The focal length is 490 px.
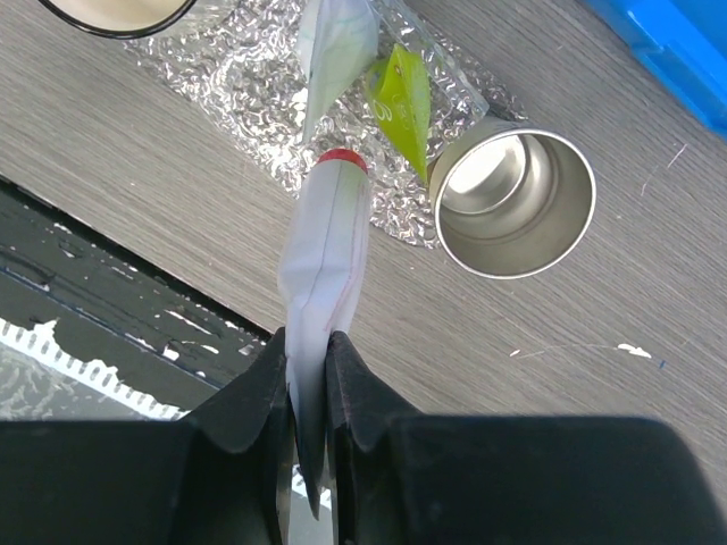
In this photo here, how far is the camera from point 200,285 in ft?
1.18

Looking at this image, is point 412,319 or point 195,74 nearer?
point 195,74

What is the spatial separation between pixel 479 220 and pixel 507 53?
100 millimetres

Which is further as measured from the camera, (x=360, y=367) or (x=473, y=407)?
(x=473, y=407)

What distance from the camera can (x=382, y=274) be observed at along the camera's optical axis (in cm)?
36.0

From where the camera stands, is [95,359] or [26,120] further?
[95,359]

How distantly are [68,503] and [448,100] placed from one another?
232mm

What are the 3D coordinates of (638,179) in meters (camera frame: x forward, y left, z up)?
(0.335, -0.178, 0.060)

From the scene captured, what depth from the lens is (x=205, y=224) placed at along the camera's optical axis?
33.8 centimetres

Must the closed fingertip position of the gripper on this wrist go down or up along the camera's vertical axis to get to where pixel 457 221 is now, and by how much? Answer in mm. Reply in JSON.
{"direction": "up", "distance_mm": 52}

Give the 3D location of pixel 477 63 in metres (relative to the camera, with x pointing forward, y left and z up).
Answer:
(0.299, -0.067, 0.124)

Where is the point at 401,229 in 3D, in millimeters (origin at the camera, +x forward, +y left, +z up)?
(344, -25, 29)

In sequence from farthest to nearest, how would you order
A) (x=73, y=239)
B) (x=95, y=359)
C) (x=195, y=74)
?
(x=95, y=359) → (x=73, y=239) → (x=195, y=74)

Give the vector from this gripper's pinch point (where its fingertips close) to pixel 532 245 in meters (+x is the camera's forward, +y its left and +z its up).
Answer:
(0.133, -0.109, 0.035)

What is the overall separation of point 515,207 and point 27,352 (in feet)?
1.28

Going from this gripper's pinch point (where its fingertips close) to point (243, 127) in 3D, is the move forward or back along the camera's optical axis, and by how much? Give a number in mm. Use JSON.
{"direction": "forward", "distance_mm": 157}

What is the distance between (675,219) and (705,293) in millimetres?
68

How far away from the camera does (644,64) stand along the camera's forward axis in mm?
283

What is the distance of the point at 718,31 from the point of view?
0.967ft

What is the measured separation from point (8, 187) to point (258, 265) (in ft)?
0.61

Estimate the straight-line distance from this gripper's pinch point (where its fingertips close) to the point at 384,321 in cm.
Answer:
23.2

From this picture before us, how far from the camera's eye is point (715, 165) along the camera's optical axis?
332mm

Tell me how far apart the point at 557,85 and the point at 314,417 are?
278 mm

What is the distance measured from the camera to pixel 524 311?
14.83 inches

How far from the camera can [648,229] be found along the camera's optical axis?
0.35 metres

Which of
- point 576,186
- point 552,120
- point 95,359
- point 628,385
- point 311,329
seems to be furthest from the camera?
point 628,385

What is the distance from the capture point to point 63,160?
1.033 feet
